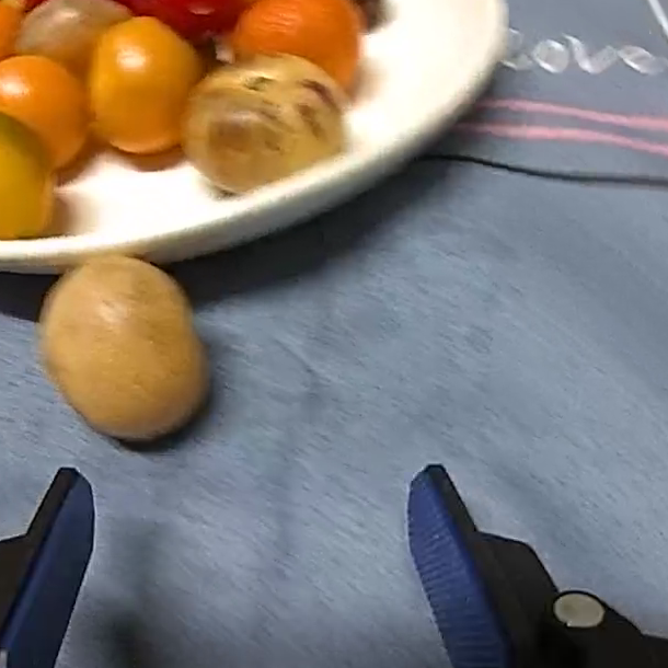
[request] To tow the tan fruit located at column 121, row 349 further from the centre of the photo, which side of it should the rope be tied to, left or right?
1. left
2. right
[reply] 1
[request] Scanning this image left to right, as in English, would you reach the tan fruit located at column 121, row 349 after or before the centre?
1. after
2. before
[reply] 2
